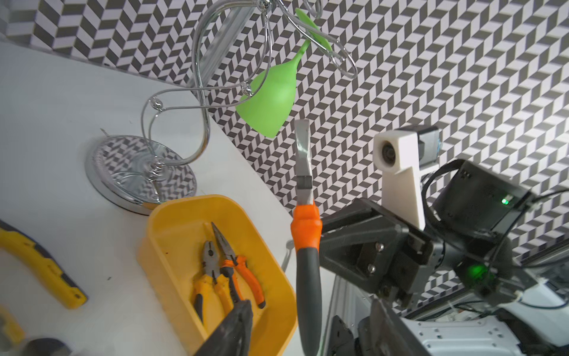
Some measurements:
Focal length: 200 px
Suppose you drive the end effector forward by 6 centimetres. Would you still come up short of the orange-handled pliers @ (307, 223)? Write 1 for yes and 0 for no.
0

